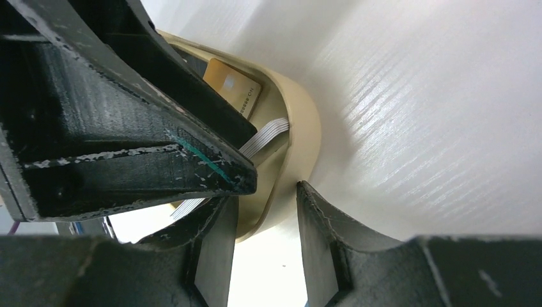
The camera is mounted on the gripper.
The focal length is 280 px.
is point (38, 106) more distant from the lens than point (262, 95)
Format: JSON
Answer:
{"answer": false}
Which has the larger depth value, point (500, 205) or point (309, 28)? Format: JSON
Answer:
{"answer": "point (309, 28)"}
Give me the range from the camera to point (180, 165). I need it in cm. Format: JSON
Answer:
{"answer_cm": 10.7}
